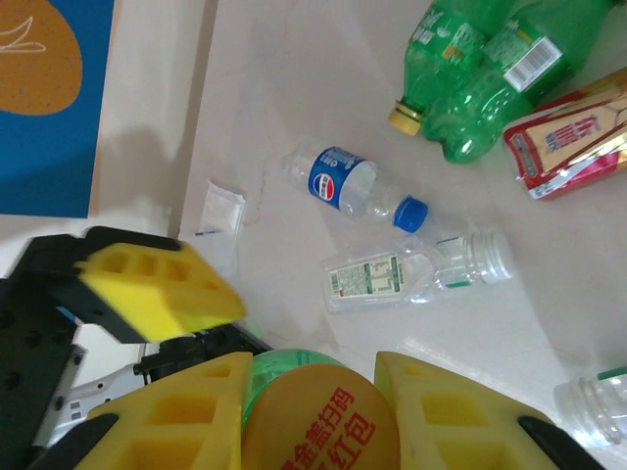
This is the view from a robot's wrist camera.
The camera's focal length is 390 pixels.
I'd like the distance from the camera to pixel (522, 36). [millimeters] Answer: Depth: 253mm.
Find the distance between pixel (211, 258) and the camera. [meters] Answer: Close to 0.579m.
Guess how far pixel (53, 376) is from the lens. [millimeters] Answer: Approximately 156mm.
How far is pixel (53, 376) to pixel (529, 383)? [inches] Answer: Looks like 12.5in.
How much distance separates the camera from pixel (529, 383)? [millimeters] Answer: Roughly 299mm.
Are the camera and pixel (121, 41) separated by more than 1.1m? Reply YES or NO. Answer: NO.
